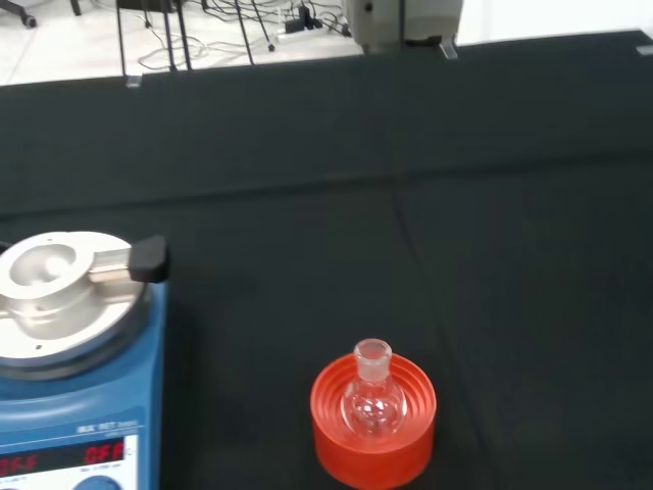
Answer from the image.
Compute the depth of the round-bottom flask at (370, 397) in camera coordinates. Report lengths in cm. 46.4 cm.
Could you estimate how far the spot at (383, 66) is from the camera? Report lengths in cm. 97.3 cm.
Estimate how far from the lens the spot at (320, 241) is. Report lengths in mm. 678 mm.
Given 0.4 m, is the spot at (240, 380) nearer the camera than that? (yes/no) No.
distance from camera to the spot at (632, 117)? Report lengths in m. 0.845 m.
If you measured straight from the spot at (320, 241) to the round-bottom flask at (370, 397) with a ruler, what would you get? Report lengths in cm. 24.7 cm.
